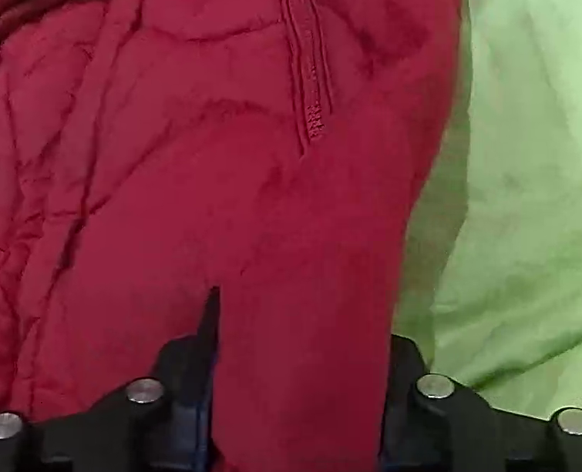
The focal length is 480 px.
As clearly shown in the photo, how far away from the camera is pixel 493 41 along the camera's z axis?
0.173m

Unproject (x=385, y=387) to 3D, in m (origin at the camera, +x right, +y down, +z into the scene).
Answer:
(0.018, 0.029, 0.086)

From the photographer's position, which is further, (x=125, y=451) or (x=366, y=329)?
(x=366, y=329)

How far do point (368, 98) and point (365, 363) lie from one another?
2.97 inches

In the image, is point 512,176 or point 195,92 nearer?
point 512,176

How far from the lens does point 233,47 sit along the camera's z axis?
0.212 metres

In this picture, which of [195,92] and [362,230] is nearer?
[362,230]

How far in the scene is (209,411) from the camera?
3.25 inches

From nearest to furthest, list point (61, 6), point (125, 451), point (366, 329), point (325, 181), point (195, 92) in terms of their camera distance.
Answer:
1. point (125, 451)
2. point (366, 329)
3. point (325, 181)
4. point (195, 92)
5. point (61, 6)

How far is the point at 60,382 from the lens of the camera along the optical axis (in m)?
0.187

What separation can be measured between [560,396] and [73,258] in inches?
8.41

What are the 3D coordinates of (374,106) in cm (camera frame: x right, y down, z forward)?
(2.3, -3.5, 12.5)

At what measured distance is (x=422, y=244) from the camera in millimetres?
155

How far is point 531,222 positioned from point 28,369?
227 millimetres

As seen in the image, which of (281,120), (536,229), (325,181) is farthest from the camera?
(281,120)

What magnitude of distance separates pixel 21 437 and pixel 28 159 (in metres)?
0.248

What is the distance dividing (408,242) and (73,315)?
0.464 feet

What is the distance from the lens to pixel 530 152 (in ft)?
0.492

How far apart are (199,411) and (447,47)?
0.422ft

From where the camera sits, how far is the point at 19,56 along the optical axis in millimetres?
319

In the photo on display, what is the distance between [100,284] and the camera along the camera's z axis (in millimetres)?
188

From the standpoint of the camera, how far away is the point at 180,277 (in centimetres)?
17.2

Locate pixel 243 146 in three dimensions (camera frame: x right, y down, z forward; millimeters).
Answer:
(-19, -34, 181)
